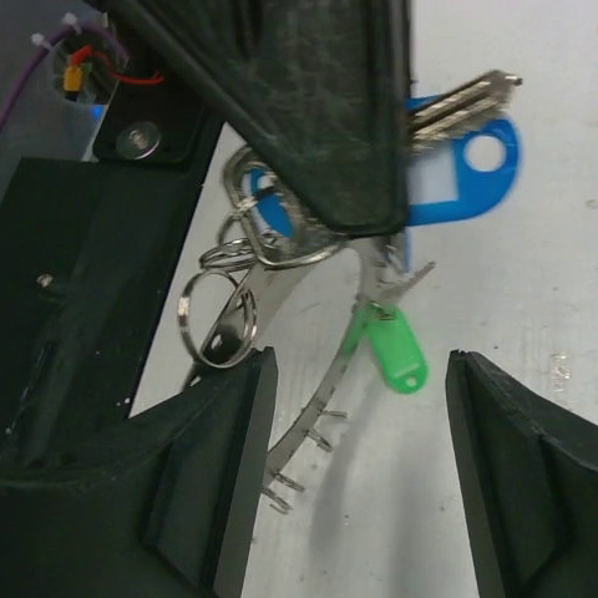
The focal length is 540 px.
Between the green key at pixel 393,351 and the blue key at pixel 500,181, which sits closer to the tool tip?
the blue key
